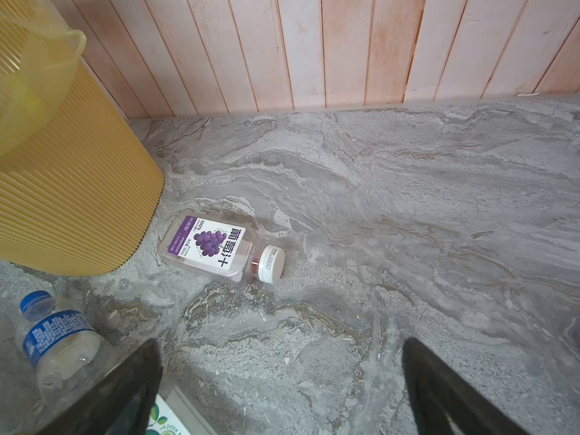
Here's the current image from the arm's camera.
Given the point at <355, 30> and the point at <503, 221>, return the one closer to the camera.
The point at <503, 221>
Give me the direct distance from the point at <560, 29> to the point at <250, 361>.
About 55.1 cm
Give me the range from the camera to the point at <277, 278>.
About 28.4 cm
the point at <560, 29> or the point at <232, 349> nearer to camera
The point at <232, 349>
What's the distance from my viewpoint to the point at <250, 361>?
About 25.9 cm
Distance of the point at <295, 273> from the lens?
About 29.9 cm
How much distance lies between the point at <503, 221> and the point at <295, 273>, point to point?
About 24.6 cm
